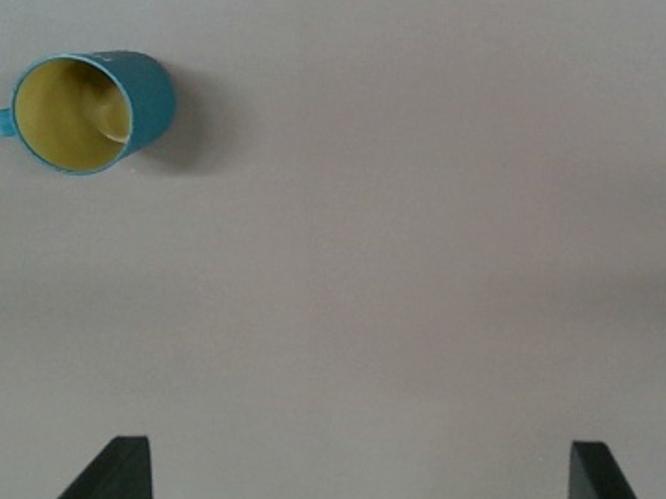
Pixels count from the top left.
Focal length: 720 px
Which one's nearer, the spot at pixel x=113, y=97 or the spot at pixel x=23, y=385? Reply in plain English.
Between the spot at pixel x=113, y=97 and the spot at pixel x=23, y=385, the one that comes first in depth is the spot at pixel x=113, y=97.

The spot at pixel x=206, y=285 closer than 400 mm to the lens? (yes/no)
no

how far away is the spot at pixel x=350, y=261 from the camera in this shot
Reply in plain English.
From the lens, the spot at pixel x=350, y=261 is about 608 mm away.

